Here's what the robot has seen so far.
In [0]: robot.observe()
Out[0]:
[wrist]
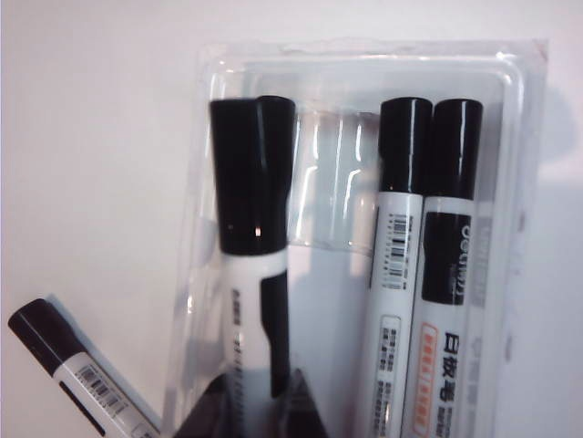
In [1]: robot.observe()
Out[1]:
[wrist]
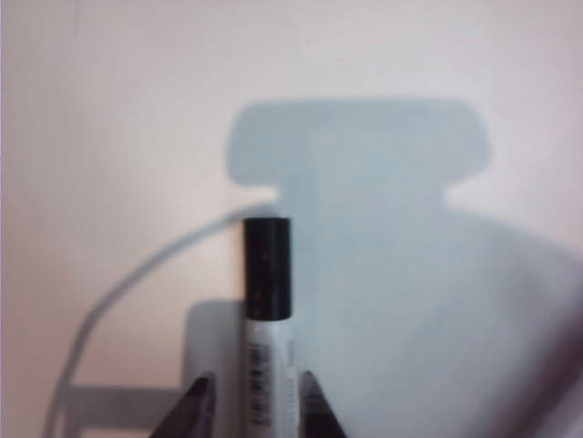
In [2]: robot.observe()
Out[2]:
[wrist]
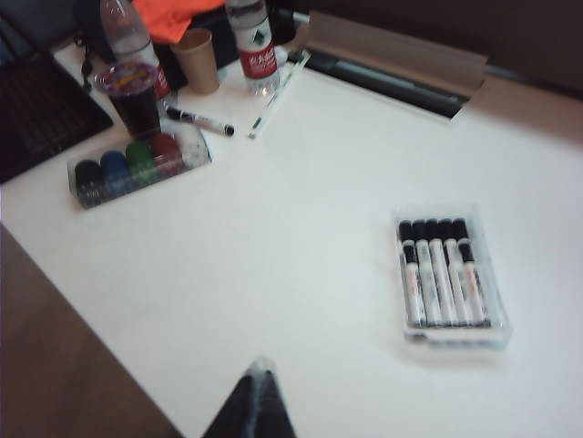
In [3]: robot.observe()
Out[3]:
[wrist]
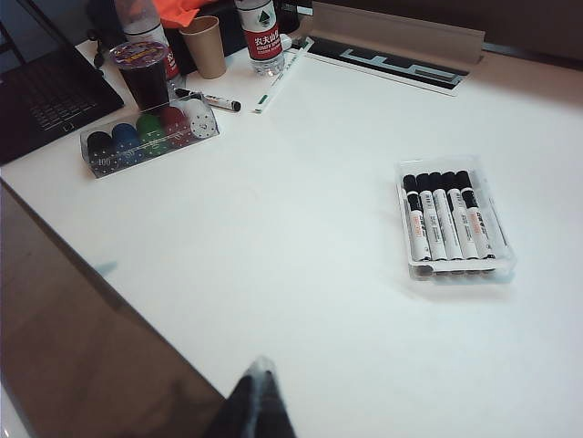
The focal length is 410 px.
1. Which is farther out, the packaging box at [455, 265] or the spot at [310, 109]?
The spot at [310, 109].
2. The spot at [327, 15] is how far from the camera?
About 0.857 metres.
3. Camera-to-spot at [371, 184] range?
About 0.549 metres.
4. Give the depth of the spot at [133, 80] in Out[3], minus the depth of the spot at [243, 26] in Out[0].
0.495 metres.
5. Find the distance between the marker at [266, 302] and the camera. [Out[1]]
About 0.124 metres.
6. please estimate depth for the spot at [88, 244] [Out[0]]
About 0.180 metres.
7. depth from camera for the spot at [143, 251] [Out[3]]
About 0.526 metres.
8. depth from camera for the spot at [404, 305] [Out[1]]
About 0.133 metres.
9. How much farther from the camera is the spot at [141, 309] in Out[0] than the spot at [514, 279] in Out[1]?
0.042 metres.
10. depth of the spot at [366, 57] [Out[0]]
About 0.150 metres.
